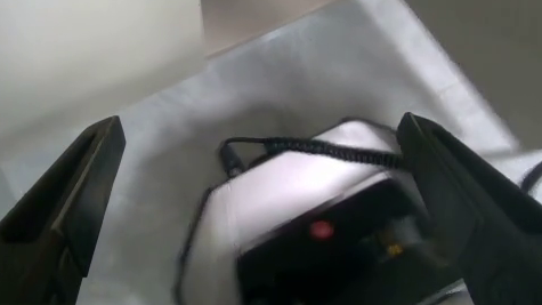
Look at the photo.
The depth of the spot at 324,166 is 52.7 centimeters.
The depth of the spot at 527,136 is 61.6 centimeters.
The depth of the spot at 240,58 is 75.6 centimeters.
